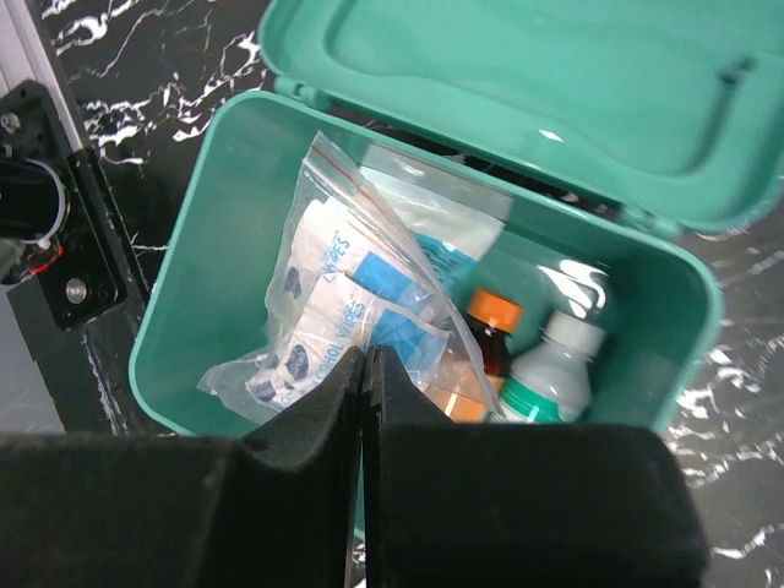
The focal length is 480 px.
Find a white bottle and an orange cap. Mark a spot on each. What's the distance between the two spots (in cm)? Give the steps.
White bottle: at (548, 386), depth: about 25.3 cm
Orange cap: at (491, 309), depth: about 26.6 cm
Offset across the image: about 4.8 cm
Depth offset = 26.6 - 25.3 = 1.3 cm
Straight-line distance = sqrt(offset across the image^2 + depth offset^2) = sqrt(4.8^2 + 1.3^2) = 5.0 cm
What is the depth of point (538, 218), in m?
0.223
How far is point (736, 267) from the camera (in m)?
0.269
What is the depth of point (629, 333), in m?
0.241
